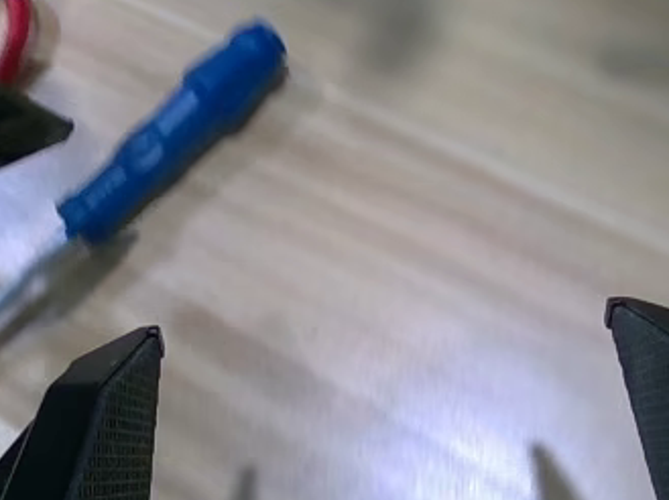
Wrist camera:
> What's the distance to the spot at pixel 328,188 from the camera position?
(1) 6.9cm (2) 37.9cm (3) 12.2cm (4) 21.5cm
(4)
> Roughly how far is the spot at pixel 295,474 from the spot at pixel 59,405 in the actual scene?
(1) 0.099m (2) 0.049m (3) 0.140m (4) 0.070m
(1)
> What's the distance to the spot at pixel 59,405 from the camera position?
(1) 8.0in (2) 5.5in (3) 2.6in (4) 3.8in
(4)
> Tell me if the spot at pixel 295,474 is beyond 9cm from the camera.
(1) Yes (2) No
(1)
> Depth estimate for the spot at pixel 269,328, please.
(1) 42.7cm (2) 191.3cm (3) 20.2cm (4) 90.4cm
(3)
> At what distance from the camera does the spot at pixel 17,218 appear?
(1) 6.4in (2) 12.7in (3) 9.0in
(3)
